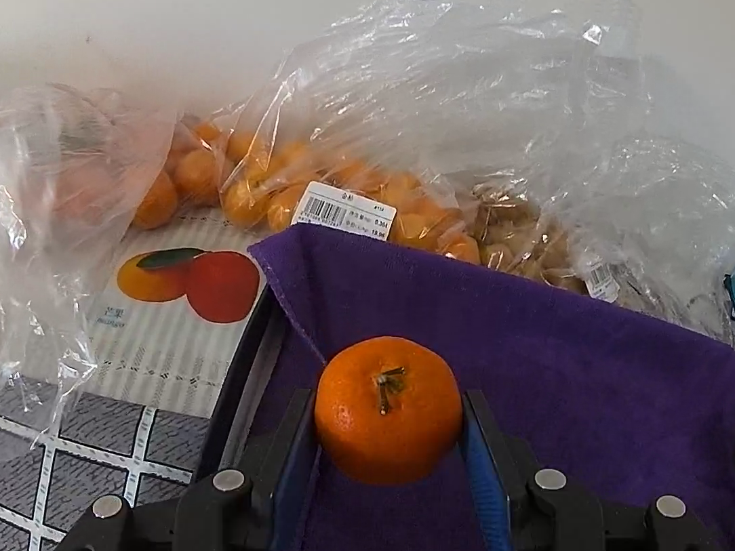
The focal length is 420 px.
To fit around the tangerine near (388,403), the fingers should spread 0.038 meters.
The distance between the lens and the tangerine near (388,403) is 0.100 meters.
